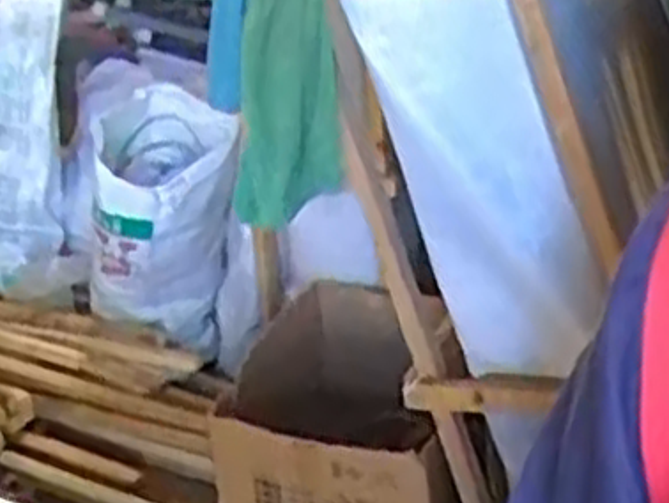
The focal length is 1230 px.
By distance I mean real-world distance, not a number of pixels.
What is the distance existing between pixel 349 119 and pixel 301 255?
802 millimetres

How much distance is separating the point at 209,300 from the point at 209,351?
0.133 metres

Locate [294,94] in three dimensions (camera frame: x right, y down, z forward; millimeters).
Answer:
(-46, -180, 1415)

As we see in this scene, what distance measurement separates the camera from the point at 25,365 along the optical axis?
2.731 metres

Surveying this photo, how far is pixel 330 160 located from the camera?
1.511 metres

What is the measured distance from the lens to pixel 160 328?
2.467m

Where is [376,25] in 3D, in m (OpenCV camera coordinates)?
(0.047, -0.257, 1.399)

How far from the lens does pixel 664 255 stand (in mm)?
290

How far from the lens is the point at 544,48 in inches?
53.54

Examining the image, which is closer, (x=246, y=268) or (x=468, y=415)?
(x=468, y=415)

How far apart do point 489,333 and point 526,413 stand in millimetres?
126

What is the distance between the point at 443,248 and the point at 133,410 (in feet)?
4.097

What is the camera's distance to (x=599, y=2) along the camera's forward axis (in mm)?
1621

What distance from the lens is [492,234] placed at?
4.964 ft

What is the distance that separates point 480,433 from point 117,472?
912 millimetres

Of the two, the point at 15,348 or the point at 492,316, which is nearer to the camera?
the point at 492,316

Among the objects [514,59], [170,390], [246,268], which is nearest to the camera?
[514,59]

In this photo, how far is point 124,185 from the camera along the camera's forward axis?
90.16 inches

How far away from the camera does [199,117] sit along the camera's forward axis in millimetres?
2401

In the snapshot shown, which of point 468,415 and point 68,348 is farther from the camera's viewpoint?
point 68,348

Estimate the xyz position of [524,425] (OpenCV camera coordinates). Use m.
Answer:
(0.247, 0.227, 1.594)

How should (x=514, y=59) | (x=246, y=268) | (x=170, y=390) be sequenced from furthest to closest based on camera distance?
(x=170, y=390) > (x=246, y=268) > (x=514, y=59)

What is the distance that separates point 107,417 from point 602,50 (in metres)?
1.452
